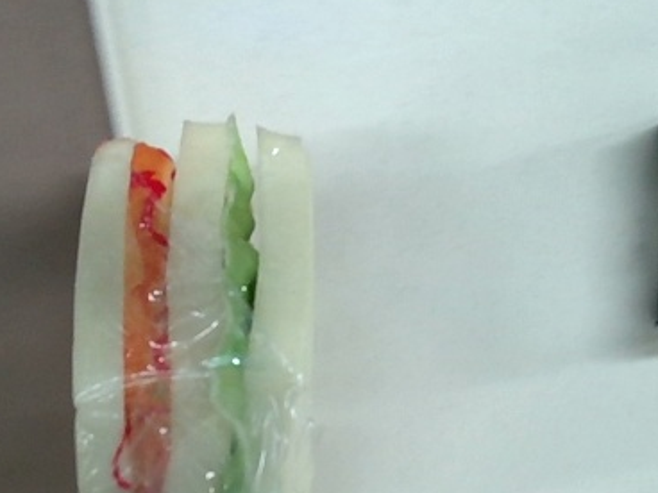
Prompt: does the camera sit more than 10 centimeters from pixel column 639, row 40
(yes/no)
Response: yes

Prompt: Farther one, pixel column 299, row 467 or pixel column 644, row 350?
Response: pixel column 644, row 350

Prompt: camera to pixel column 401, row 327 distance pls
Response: 24.4 centimeters

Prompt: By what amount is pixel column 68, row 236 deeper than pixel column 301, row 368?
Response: 10.1 centimeters

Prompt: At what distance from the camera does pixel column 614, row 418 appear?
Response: 25.6 centimeters

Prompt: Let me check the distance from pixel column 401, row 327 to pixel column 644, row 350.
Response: 9.0 centimeters

